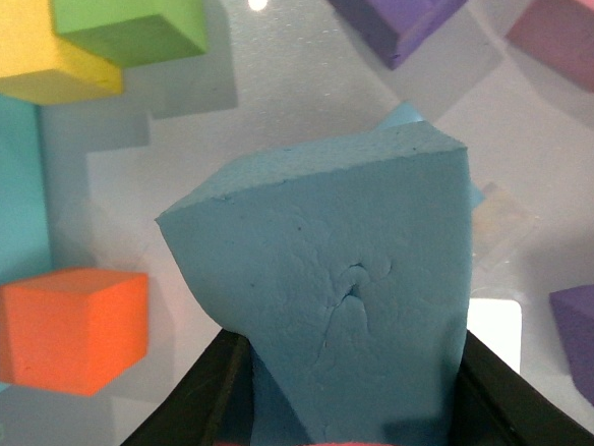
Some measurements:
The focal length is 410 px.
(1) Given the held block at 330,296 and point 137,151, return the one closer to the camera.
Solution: the held block at 330,296
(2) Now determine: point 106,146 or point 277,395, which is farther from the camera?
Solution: point 106,146
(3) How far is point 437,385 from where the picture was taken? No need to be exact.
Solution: 82 mm
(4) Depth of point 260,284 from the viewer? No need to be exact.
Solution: 83 mm
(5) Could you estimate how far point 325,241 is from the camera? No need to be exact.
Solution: 78 mm
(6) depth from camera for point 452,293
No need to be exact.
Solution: 76 mm
